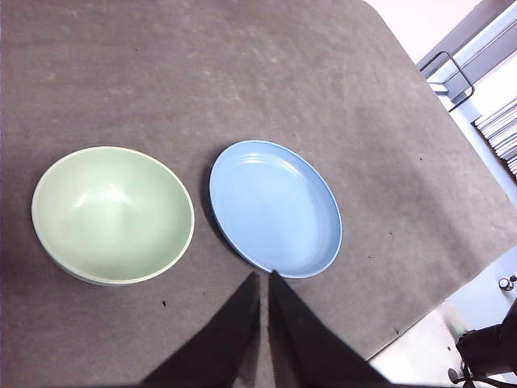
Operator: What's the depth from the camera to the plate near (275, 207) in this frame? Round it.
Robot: ~49 cm.
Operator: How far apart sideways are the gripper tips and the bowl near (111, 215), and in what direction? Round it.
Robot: 16 cm left.
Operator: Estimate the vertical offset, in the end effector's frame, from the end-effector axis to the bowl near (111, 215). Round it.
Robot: 8 cm down.
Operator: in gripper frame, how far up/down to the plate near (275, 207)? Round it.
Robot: 12 cm down.
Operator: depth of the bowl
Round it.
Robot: ~37 cm.
